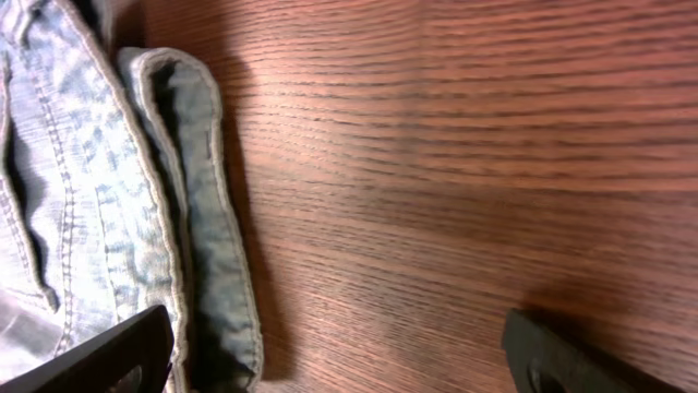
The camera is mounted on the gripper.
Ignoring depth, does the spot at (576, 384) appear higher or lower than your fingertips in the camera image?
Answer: Lower.
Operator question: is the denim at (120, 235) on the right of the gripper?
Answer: No.
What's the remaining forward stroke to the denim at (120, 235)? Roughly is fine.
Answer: About 2 inches.
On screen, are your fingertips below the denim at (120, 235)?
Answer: Yes.
